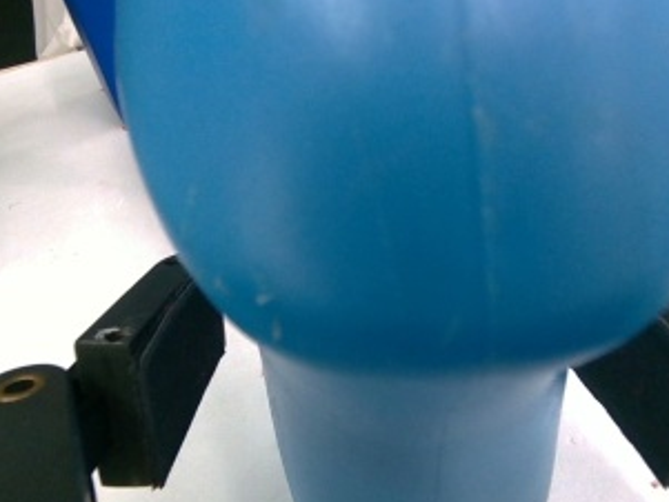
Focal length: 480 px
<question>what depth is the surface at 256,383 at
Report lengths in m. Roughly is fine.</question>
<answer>Maybe 0.19 m.</answer>
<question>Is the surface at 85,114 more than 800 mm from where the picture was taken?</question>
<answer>no</answer>
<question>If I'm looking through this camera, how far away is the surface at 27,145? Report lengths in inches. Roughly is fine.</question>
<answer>I'd say 15 in.</answer>
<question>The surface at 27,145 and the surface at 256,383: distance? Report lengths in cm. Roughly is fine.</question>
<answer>~30 cm</answer>
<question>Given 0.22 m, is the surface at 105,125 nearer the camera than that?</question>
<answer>no</answer>
